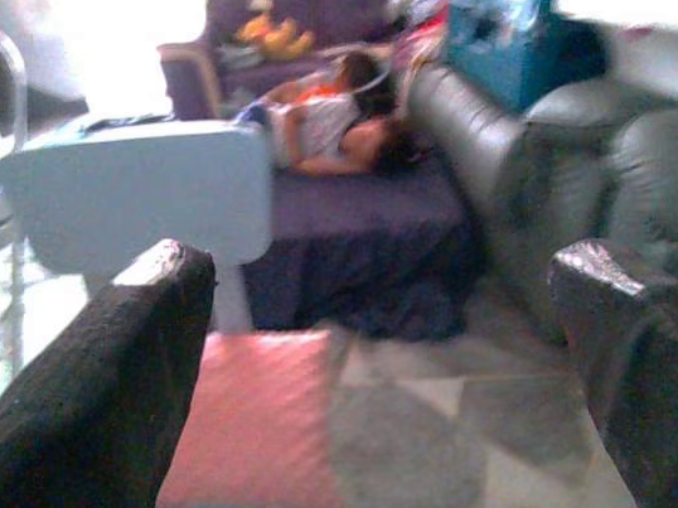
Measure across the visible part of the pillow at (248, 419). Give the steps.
Real size ≈ 20.9 cm
Edges: (248, 335), (248, 507)
Size in pixels = 507 - 335 = 172 px
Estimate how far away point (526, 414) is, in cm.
93.2
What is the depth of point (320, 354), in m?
0.675
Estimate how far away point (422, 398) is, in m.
0.976
